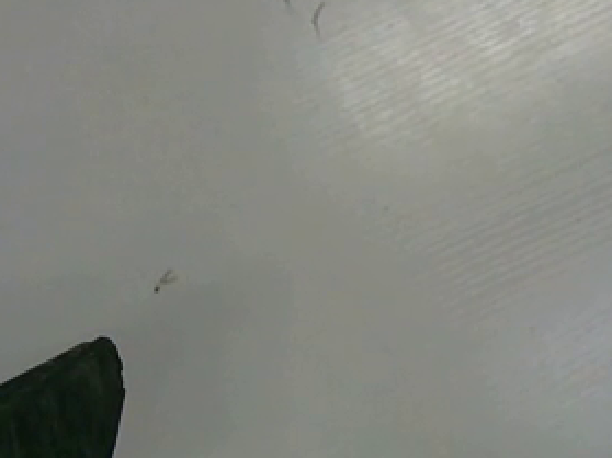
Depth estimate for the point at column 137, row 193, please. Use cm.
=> I'd say 35.3 centimetres.
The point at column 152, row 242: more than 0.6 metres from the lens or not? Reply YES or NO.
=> NO
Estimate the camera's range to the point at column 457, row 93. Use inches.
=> 14.3 inches, roughly.
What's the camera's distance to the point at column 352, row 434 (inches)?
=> Depth: 14.7 inches.
